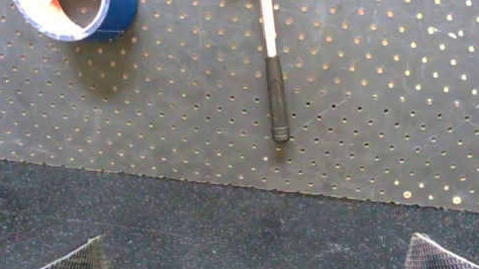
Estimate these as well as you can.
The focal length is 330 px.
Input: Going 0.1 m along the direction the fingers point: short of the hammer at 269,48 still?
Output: yes
